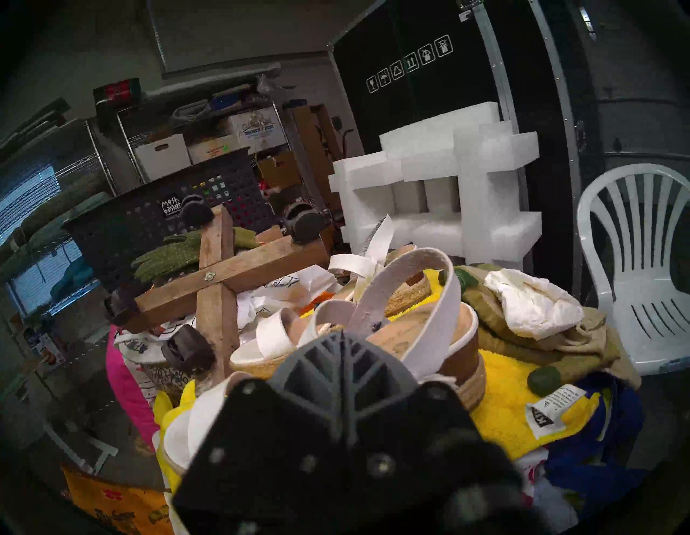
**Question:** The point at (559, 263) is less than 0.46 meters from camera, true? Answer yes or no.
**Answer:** no

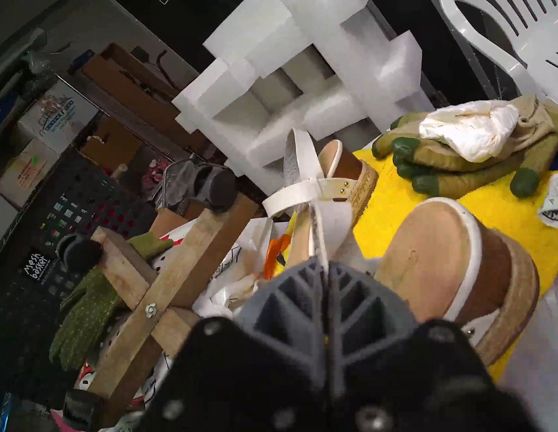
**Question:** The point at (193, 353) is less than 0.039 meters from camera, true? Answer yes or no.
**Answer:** no

